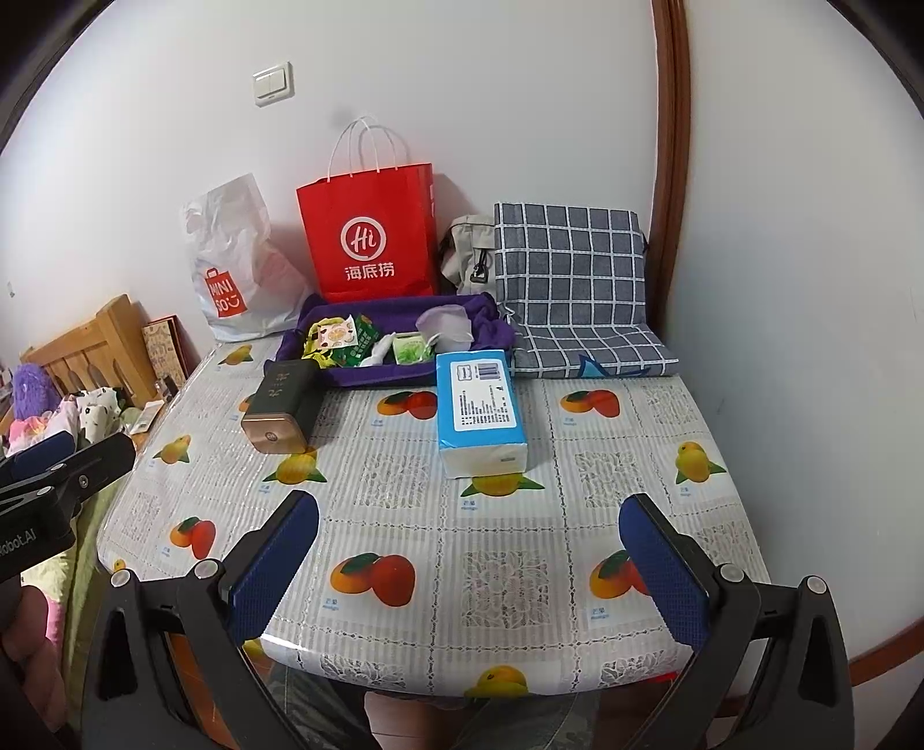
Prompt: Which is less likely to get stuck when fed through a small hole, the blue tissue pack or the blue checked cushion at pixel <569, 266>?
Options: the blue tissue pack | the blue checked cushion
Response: the blue tissue pack

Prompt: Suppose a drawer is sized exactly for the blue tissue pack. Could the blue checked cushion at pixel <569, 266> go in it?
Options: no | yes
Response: no

